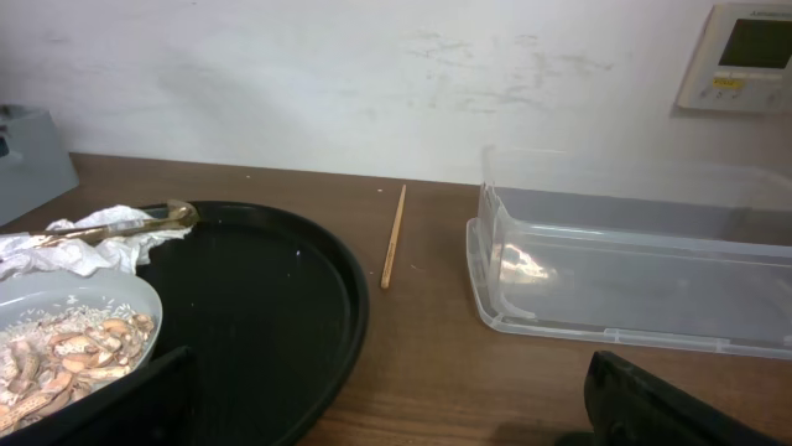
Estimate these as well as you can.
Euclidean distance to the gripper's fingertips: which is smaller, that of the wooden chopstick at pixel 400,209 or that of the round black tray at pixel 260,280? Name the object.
the round black tray

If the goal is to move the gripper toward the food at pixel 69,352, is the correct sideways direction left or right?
left

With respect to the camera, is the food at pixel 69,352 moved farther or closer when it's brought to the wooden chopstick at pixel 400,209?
farther

